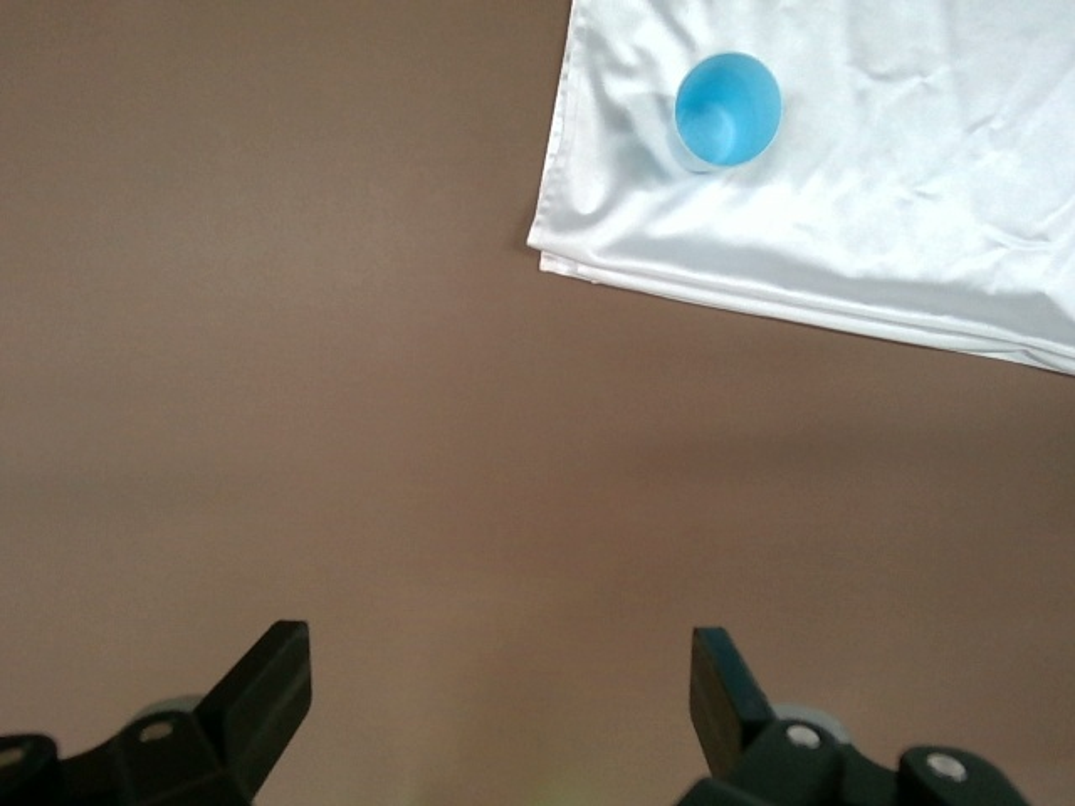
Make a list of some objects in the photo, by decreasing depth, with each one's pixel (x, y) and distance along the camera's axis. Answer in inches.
- white cloth: [916, 185]; 21.1 in
- blue cup: [729, 106]; 20.3 in

